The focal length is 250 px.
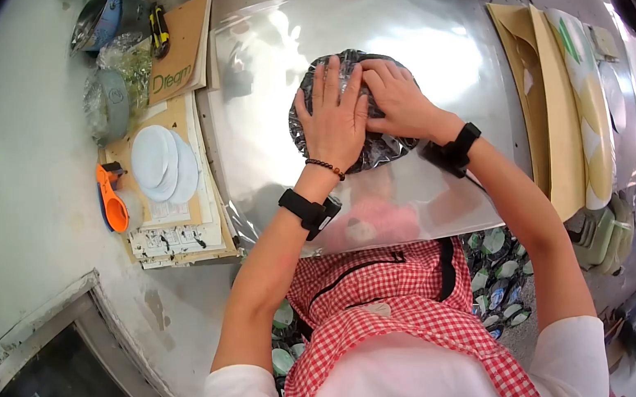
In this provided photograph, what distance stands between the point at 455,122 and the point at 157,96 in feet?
1.65

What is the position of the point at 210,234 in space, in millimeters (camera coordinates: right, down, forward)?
(-200, 66, 437)

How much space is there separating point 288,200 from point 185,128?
250 millimetres

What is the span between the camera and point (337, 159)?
32.2cm

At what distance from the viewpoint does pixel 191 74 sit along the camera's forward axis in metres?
0.35

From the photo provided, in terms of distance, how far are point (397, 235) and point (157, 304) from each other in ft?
2.05

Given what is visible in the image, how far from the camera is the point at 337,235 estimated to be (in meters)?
0.60

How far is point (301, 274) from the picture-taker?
519 mm

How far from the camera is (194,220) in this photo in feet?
1.42

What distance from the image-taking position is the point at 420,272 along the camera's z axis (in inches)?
14.38

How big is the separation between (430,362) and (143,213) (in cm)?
57.5

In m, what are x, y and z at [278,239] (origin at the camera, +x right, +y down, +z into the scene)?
(-0.047, 0.049, 0.300)

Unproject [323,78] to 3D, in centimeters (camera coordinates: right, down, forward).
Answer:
(0.6, -16.6, 32.3)

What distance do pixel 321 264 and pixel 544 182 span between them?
1.522ft

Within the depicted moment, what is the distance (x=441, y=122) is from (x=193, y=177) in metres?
0.40

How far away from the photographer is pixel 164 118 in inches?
15.83

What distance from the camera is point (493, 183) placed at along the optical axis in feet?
0.80

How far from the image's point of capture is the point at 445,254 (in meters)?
0.40
